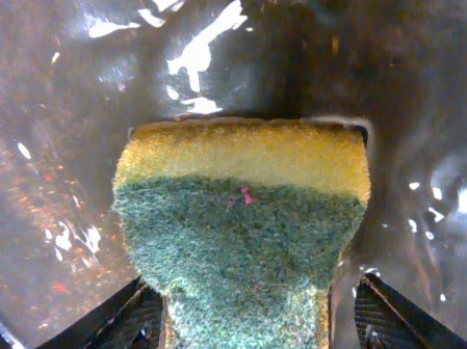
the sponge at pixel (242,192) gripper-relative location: 0.2 centimetres left, 3.9 centimetres up, 1.4 centimetres back
